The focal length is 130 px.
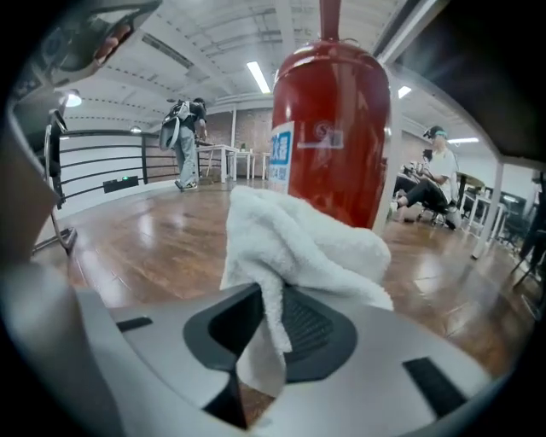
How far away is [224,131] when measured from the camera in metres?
3.869

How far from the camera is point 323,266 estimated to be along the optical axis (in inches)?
3.34

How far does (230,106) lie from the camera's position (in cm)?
348.4

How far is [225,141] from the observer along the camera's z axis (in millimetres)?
3975

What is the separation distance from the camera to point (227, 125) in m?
3.795

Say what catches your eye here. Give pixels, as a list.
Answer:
- cloth (301, 248)
- red cylinder (333, 128)

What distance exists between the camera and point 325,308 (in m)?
0.070

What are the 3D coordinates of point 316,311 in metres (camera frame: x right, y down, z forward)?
(0.028, 0.062, 0.070)

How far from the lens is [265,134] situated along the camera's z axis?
3717 millimetres

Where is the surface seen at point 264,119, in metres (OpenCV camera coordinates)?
(-0.296, -3.112, 3.571)

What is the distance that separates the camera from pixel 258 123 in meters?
3.638
